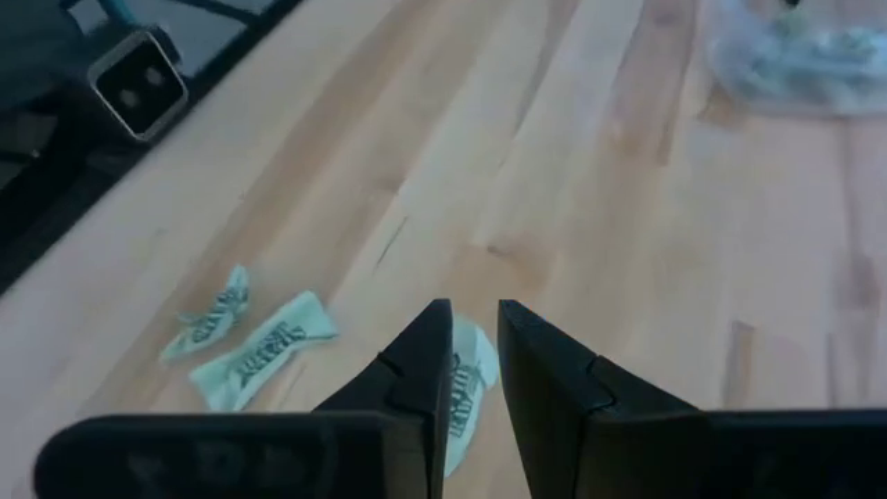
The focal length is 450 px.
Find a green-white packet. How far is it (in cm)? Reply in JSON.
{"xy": [208, 326], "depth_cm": 19.1}
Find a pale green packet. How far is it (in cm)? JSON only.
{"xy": [229, 379], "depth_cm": 18.6}
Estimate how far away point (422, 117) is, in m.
0.275
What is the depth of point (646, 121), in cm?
27.8
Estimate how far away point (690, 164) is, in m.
0.261
